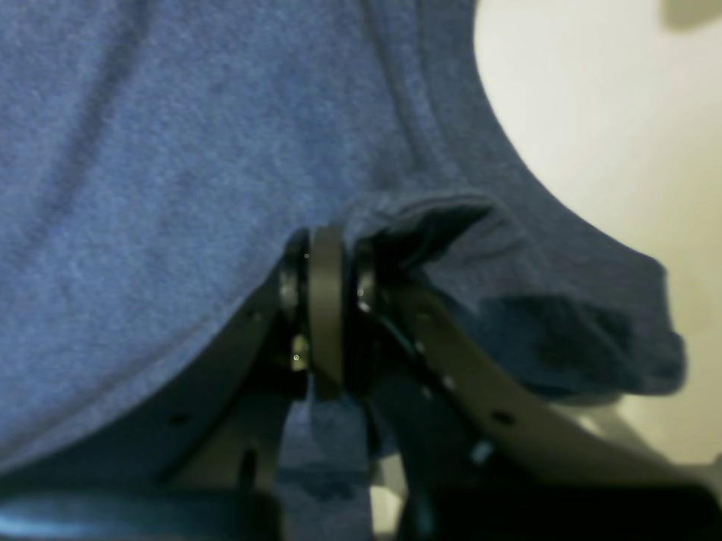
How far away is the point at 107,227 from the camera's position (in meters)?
0.18

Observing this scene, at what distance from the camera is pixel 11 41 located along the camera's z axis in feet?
0.64

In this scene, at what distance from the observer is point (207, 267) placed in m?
0.17

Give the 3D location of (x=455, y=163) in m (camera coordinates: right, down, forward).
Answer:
(0.033, -0.037, 0.144)

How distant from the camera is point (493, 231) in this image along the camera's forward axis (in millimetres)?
138

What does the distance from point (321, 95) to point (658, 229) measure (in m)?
0.13

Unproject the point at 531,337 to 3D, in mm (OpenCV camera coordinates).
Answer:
(57, 22, 136)

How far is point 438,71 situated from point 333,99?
0.128 ft

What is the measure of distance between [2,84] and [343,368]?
0.721 feet

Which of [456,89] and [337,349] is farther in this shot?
[456,89]

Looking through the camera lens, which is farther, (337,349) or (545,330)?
(545,330)

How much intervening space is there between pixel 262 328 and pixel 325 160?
9.2 cm

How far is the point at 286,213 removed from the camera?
159mm

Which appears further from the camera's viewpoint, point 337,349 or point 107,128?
point 107,128

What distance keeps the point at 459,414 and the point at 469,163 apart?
10.4 centimetres

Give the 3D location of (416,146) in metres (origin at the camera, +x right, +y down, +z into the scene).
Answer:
(0.020, -0.044, 0.148)

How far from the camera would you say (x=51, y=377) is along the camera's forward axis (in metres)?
0.18

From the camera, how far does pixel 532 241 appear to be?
13.7 centimetres

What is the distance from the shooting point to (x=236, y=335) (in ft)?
0.26

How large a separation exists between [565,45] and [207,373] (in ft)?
0.52

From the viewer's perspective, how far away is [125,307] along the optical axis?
0.572 feet
